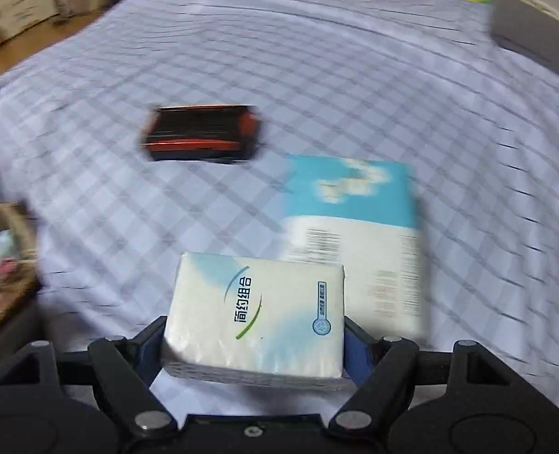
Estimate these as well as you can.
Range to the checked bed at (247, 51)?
0.497 meters
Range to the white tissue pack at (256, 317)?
0.121 meters
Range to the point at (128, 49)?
0.588 meters
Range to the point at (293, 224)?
0.253 meters
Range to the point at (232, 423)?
0.056 meters
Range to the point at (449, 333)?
0.256 meters
